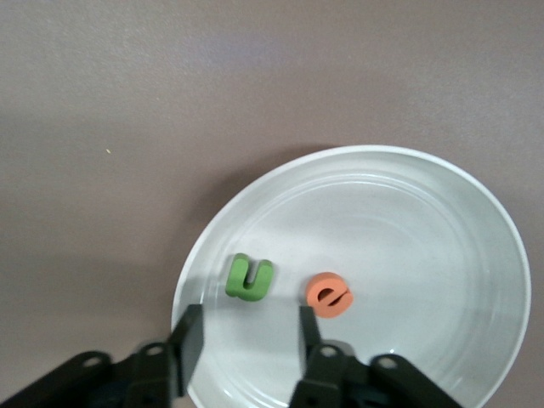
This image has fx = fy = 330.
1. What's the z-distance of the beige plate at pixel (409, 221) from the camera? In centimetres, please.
18.7 centimetres
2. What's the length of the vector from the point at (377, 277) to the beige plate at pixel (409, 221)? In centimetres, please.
3.8 centimetres
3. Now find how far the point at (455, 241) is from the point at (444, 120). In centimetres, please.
7.0 centimetres
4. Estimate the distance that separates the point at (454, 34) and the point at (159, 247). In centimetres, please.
19.9 centimetres
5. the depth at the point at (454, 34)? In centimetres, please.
17.3 centimetres
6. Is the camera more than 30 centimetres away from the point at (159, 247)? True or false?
False
